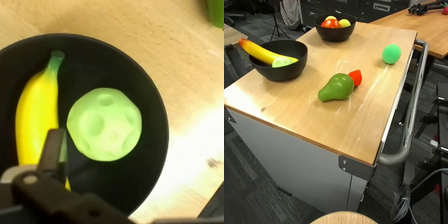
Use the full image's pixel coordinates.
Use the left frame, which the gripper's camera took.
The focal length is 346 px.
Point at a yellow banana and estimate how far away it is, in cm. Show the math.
Location: (35, 110)
Endpoints: (17, 106), (57, 109)
Size in pixels = sqrt((57 - 17)^2 + (109 - 106)^2) = 40 px
Real size ≈ 3.4 cm
Distance from the camera = focal length * real size / size in pixels = 346 * 3.4 / 40 = 29.4 cm
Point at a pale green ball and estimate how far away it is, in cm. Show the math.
Location: (105, 124)
Endpoints: (78, 99), (130, 151)
Size in pixels = sqrt((130 - 78)^2 + (151 - 99)^2) = 74 px
Real size ≈ 6.2 cm
Distance from the camera = focal length * real size / size in pixels = 346 * 6.2 / 74 = 29.0 cm
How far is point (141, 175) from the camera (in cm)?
31.1
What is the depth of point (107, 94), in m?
0.285
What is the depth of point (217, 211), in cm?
152.3
